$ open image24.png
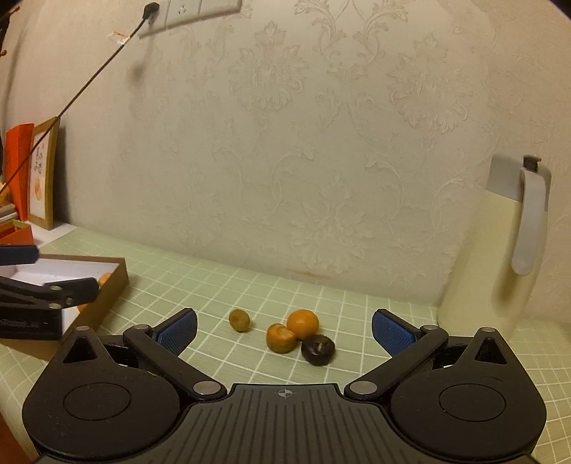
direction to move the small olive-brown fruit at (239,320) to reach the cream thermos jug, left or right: right
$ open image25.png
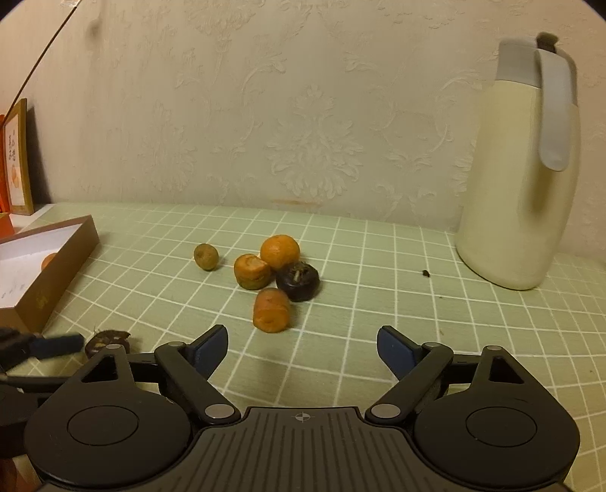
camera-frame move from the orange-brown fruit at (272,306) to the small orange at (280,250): 0.2 cm to the right, 4.5 cm up and 6.0 cm forward
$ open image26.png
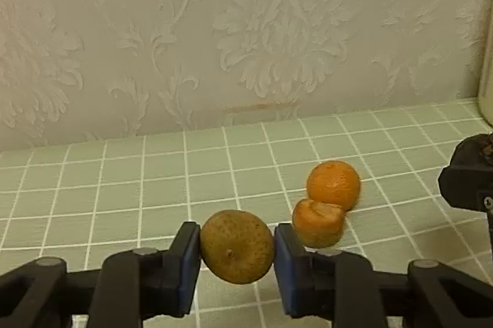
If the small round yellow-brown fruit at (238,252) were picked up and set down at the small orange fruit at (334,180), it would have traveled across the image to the right.
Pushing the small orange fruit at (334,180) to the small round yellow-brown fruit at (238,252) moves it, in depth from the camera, closer
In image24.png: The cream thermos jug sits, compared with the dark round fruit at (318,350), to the right in the photo.
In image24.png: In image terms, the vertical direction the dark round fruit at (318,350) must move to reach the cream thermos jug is up.
